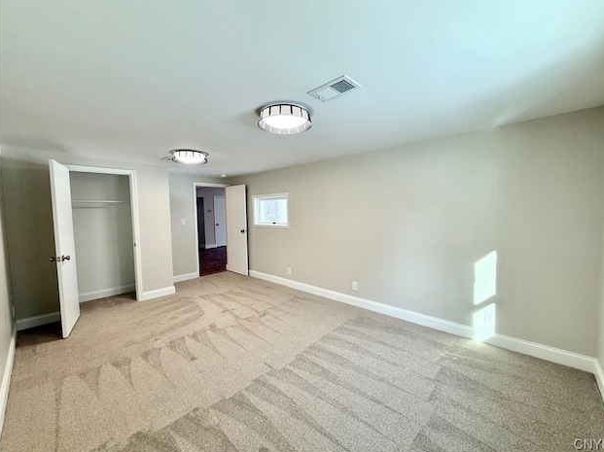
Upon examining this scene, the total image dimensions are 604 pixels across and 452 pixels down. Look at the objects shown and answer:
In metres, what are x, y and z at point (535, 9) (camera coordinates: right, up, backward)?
(1.00, 0.92, -1.01)

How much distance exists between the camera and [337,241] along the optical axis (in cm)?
387

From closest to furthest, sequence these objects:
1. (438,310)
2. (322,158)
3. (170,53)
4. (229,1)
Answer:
1. (229,1)
2. (170,53)
3. (438,310)
4. (322,158)

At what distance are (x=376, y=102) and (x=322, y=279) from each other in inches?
116

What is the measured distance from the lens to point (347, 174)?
3672 millimetres

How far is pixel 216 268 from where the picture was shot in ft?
20.3

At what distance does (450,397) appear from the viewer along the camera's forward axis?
6.19 ft

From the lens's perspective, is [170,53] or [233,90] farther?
[233,90]

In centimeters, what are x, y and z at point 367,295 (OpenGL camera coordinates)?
(97, -103, -357)

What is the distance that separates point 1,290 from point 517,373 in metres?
4.78

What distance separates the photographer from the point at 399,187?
316cm

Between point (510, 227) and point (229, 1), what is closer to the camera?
point (229, 1)

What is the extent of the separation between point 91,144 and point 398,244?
13.0ft

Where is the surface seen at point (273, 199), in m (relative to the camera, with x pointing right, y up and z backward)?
(-0.57, 0.54, -5.01)

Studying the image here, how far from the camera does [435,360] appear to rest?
2346 mm

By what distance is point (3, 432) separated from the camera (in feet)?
5.44

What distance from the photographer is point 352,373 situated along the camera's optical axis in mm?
2167

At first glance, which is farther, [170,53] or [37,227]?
[37,227]

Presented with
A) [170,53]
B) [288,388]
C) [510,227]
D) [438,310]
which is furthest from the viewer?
[438,310]

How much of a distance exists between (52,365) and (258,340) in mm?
1923

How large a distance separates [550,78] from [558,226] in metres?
1.37

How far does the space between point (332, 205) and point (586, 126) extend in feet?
9.03

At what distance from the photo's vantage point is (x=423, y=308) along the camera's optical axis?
3.04 metres
